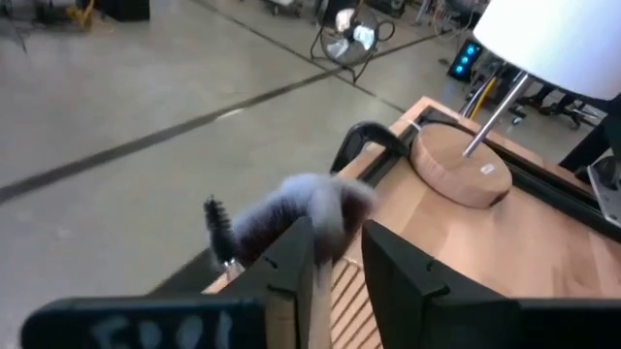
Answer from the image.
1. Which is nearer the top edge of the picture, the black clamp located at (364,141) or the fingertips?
The black clamp located at (364,141)
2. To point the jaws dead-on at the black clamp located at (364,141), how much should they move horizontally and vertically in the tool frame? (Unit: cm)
Right 5.6 centimetres, then down 4.0 centimetres
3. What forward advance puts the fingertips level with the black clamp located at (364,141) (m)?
0.308 metres
